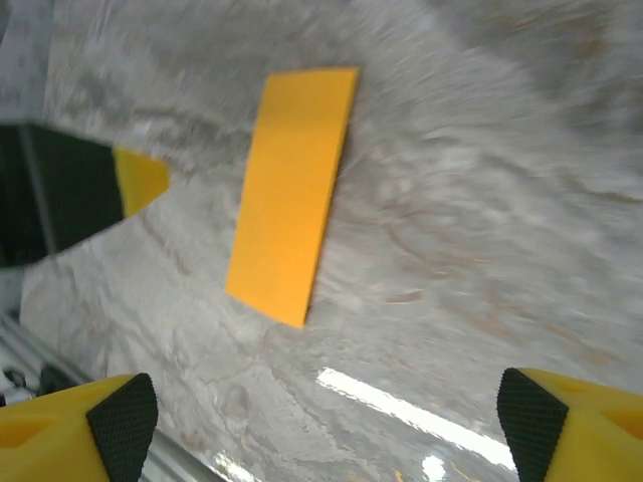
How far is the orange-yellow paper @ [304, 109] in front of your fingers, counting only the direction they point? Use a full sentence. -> The along-axis distance from the fingertips to the orange-yellow paper works out to 25.1cm.
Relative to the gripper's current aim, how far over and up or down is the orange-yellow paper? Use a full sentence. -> Lining up the fingers on the orange-yellow paper means moving them 1.4cm to the left and 3.4cm up.
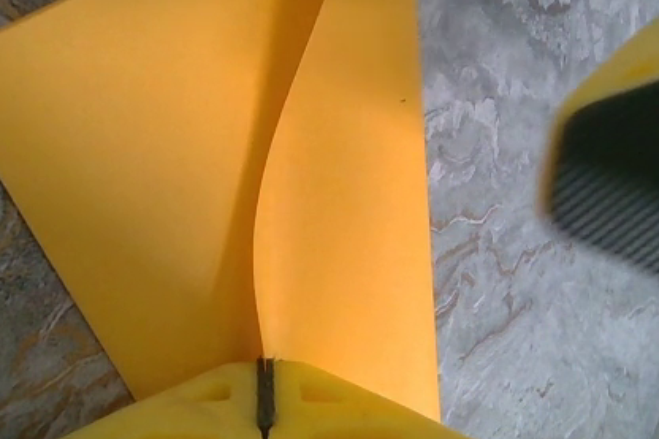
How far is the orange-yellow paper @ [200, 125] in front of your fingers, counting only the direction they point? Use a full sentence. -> The along-axis distance from the fingertips to the orange-yellow paper works out to 0.8cm.
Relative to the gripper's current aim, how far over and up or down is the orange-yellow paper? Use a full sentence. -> Lining up the fingers on the orange-yellow paper means moving them 0.9cm to the left and 4.1cm up.
